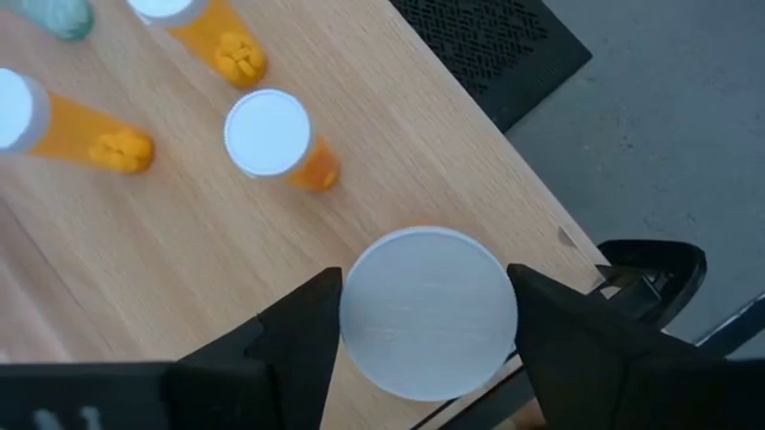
**When the white cap seen at (428, 308) and the translucent orange bottle seen at (51, 129) are slid together sideways, which edge of the translucent orange bottle seen at (51, 129) makes contact, left or right?**
Right.

**Where should a text box go to avoid covering the translucent orange bottle seen at (51, 129), left or right?**
Right.

**If you rotated this photo by 180 degrees, would the white cap seen at (428, 308) be the higher of the two, compared with the translucent orange bottle seen at (51, 129)?**
Yes.

**For a loop over y counting up from 0 in top-left-origin pixel coordinates, which is reached first, the translucent orange bottle seen at (51, 129) or the white cap seen at (428, 308)?**
The translucent orange bottle.

